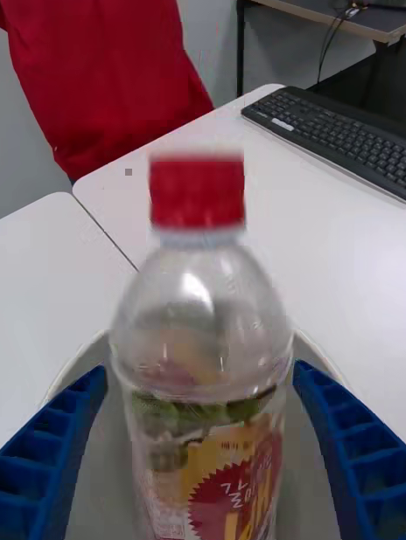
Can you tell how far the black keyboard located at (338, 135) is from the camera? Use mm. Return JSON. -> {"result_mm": 705}
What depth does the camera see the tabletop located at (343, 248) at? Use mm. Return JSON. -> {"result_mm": 559}
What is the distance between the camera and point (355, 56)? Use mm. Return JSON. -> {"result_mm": 2333}
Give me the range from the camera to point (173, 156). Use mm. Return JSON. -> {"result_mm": 735}
